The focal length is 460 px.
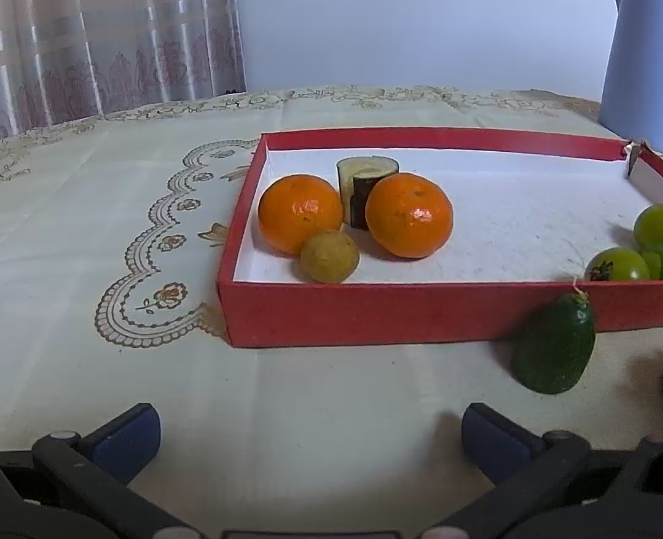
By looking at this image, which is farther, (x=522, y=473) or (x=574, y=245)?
(x=574, y=245)

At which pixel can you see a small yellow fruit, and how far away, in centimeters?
(329, 255), 21.1 centimeters

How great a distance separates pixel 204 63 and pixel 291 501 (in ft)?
4.233

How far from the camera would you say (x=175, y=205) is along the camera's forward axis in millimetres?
311

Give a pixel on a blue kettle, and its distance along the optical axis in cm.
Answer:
[660, 64], 40.6 cm

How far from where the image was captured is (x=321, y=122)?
0.463m

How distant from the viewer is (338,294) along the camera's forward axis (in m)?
0.171

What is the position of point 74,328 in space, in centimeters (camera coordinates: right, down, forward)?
(-12.8, 2.8, 20.1)

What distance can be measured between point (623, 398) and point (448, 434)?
0.082 metres

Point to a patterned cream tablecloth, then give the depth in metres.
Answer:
(48, 251), 0.265 metres

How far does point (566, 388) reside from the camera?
0.162 meters

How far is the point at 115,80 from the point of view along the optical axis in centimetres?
86.2

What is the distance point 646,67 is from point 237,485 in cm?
59.5

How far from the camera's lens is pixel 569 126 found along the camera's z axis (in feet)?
1.616

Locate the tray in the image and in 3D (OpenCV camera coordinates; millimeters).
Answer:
[386, 310], at (21, 15, 176)

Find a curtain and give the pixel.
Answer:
(18,18)

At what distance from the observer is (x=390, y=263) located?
23.7 centimetres

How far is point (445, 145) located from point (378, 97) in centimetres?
26.0

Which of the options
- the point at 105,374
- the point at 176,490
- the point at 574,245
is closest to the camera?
the point at 176,490

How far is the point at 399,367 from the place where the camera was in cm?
18.0

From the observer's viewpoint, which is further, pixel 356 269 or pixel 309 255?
pixel 356 269

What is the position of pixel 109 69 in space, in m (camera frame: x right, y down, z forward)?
(-0.469, -0.437, 0.836)
